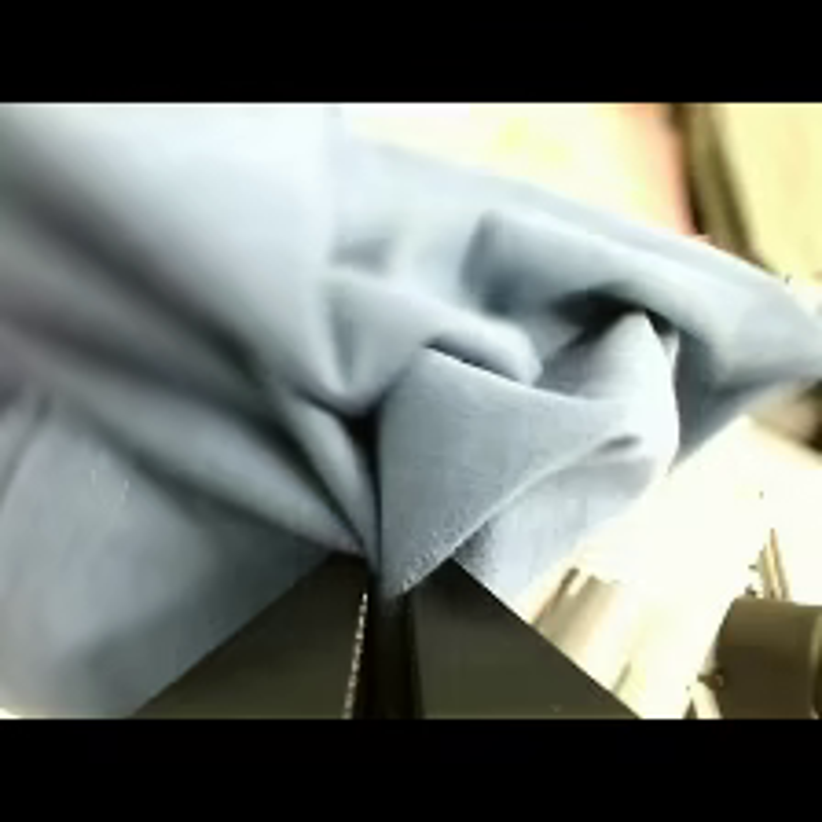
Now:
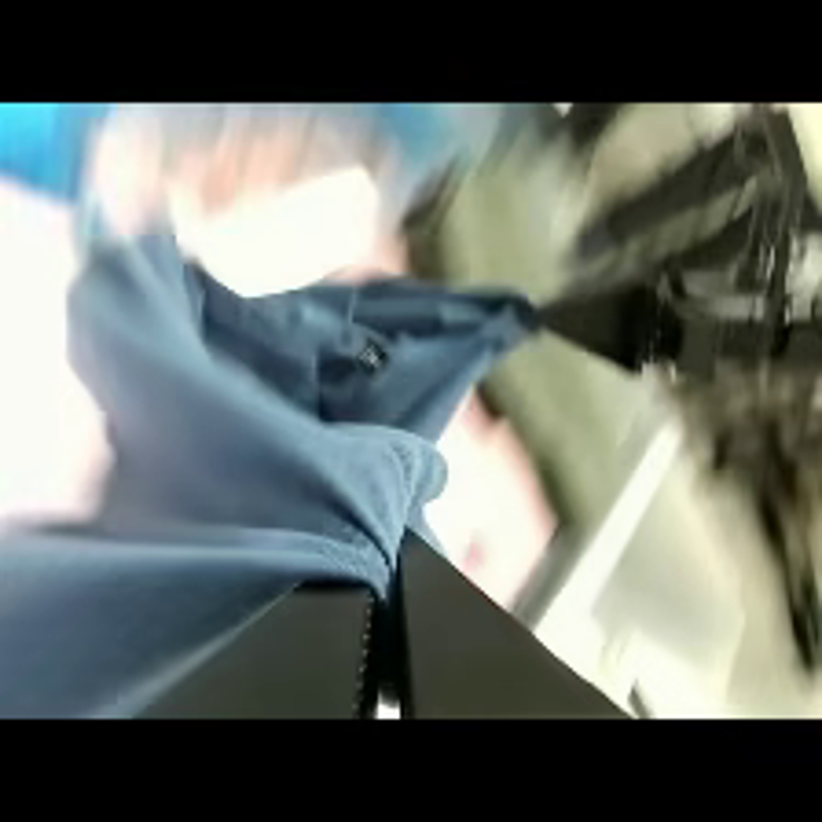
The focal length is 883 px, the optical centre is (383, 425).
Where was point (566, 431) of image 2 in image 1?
[790, 231]
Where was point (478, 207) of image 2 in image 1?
out of view
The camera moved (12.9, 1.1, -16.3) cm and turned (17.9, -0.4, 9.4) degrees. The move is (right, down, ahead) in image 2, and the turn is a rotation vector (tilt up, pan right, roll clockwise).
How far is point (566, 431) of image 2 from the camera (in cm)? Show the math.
Same point in image 1: (790, 231)
Lens distortion: small
Corrected for the turn = (790, 231) rotated by (-17.9, 0.4, -9.4) degrees = (771, 446)
Disparity in x = 771 - 566 = 205 px
Pixels from centre = 771 - 383 = 388 px
Depth = (focal length × move right - pixels from centre × move ahead) / disparity = (883 × 12.9 - 388 × (-16.3)) / 205 = (11390.7 - (-6324.4)) / 205 = 17715.1 / 205 = 86.4 cm
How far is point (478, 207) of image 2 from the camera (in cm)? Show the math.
Same point in image 1: out of view, so can't triangulate
Depth by eye ≈ 82.8 cm
